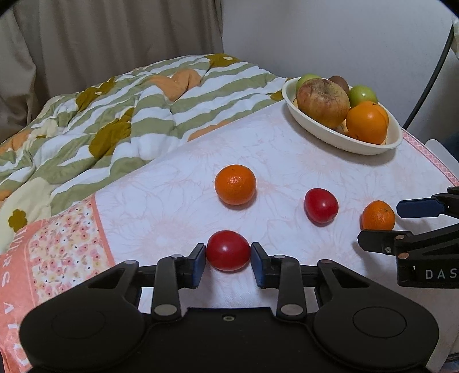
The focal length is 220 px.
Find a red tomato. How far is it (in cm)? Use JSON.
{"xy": [228, 250], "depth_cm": 14.4}
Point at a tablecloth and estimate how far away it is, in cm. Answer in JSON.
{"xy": [178, 218], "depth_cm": 19.3}
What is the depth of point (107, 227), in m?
0.186
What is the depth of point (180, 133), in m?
0.566
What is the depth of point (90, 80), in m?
0.909
